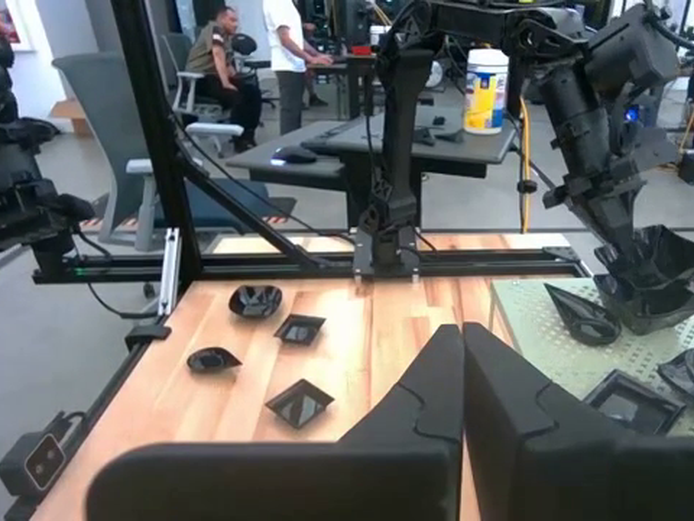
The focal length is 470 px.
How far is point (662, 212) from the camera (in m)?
3.25
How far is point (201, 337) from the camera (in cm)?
69.1
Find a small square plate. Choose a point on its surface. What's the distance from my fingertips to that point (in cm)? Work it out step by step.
Where the fingertips would meet: pixel (463, 342), depth ≈ 10.9 cm
Small square plate: pixel (297, 332), depth ≈ 69.9 cm
Forward = object depth - fingertip depth = 69.9 - 10.9 = 59.0 cm
Right of the fingertips ≈ -19.0 cm
Down from the fingertips ≈ 8.5 cm
Distance = √(forward² + right² + down²) = √(59.0² + (-19.0)² + 8.5²) = 62.6 cm
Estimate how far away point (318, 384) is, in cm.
61.7
